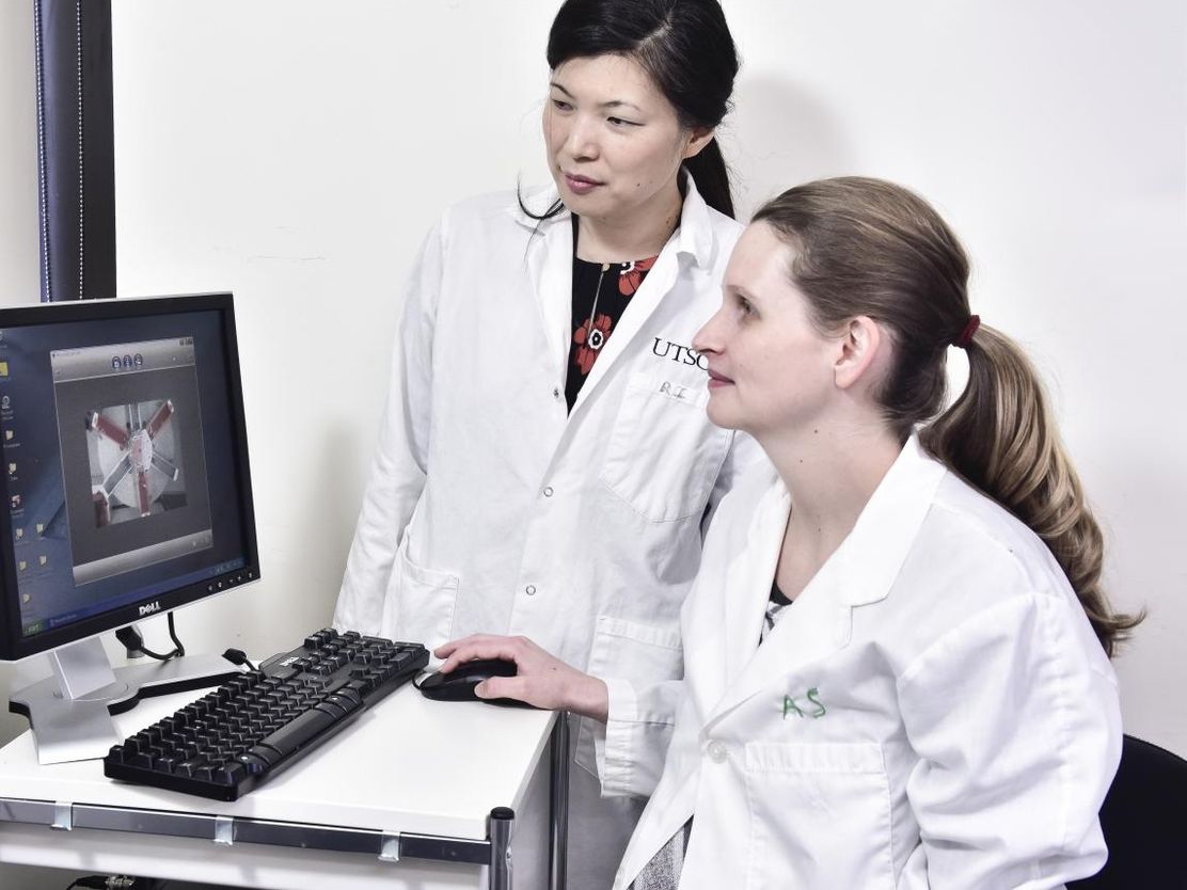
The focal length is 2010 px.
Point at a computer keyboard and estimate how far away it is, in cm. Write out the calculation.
Location: (267, 715)
Opposite edges: (111, 778), (422, 647)
Size in pixels = √((422 − 111)² + (778 − 647)²) = 337 px
Physical size ≈ 31.5 cm
Depth = focal length × physical size / size in pixels = 2010 × 31.5 / 337 = 187.9 cm
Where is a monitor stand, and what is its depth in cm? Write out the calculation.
Location: (103, 698)
Opposite edges: (16, 713), (225, 658)
Size in pixels = √((225 − 16)² + (713 − 658)²) = 216 px
Physical size ≈ 20.9 cm
Depth = focal length × physical size / size in pixels = 2010 × 20.9 / 216 = 194.5 cm
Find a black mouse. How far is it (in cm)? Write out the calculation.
Location: (467, 681)
Opposite edges: (420, 688), (517, 673)
Size in pixels = √((517 − 420)² + (688 − 673)²) = 98 px
Physical size ≈ 9.9 cm
Depth = focal length × physical size / size in pixels = 2010 × 9.9 / 98 = 203.1 cm
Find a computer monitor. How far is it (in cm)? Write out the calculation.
Location: (106, 491)
Opposite edges: (83, 756), (119, 303)
Size in pixels = √((119 − 83)² + (756 − 303)²) = 454 px
Physical size ≈ 43.3 cm
Depth = focal length × physical size / size in pixels = 2010 × 43.3 / 454 = 191.7 cm
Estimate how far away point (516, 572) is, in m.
2.271
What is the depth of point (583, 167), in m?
2.170
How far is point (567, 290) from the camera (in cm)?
228.7
